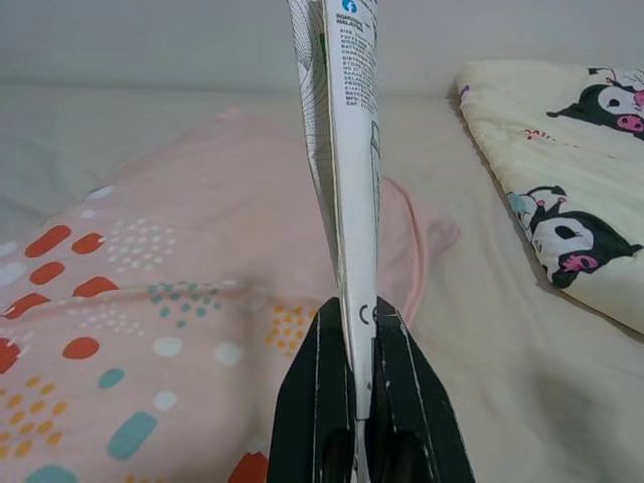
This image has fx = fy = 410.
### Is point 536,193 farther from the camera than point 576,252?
Yes.

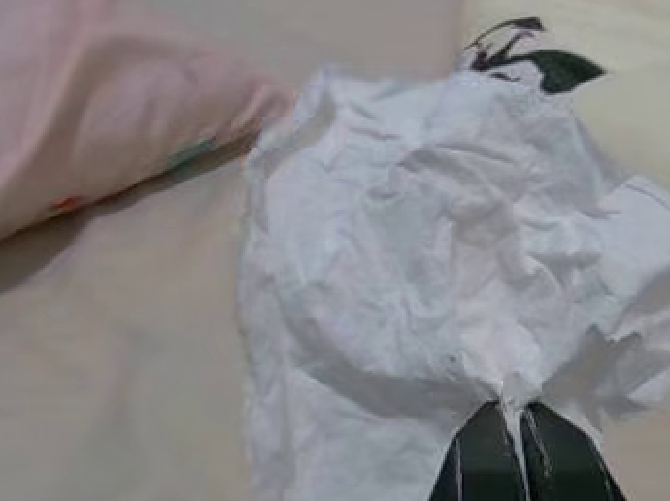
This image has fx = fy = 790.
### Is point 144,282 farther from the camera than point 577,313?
Yes.

